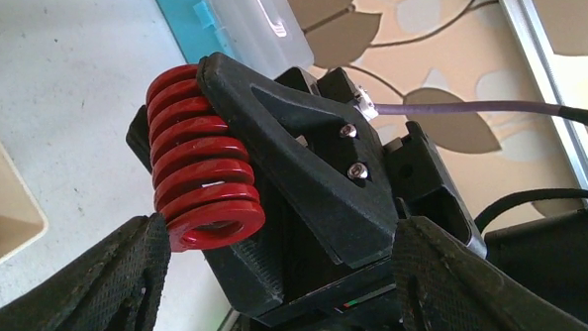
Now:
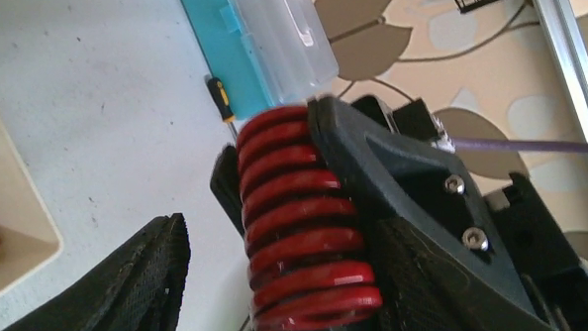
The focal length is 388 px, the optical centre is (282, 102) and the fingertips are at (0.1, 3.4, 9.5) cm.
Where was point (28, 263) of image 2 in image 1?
[15, 242]
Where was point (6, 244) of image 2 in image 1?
out of view
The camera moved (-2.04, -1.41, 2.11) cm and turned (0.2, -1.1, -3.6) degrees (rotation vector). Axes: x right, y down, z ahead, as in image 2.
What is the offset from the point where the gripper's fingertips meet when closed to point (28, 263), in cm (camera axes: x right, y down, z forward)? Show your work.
Match in image 1: (15, 242)
Lens distortion: small
With the camera's turn undone = (15, 242) rotated by (-0.2, 1.1, 3.6) degrees = (17, 225)
Disparity in y = 225 - 263 = -38 px
Pixels from centre = 225 - 102 = 123 px
Depth = (focal length * move down - pixels from centre * move ahead) / disparity = (388 * (-1.41) - 123 * 2.11) / (-38) = (-547.08 - 259.53) / (-38) = -806.61 / (-38) = 21.2 cm
Right of the camera ≈ -14.1 cm
Down from the camera ≈ 8.9 cm
From the fingertips = (right, down, depth) - fingertips = (-14.1, 8.9, 21.2) - (0.1, 3.4, 9.5) = (-14.2, 5.5, 11.7) cm
Between the fingers? no
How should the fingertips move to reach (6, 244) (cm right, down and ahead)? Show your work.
Match in image 1: out of view, so can't triangulate
Depth ≈ 22.8 cm
Right of the camera ≈ -16.5 cm
Down from the camera ≈ 8.4 cm
From the fingertips = (right, down, depth) - fingertips = (-16.5, 8.4, 22.8) - (0.1, 3.4, 9.5) = (-16.6, 5.0, 13.3) cm
Between the fingers? no
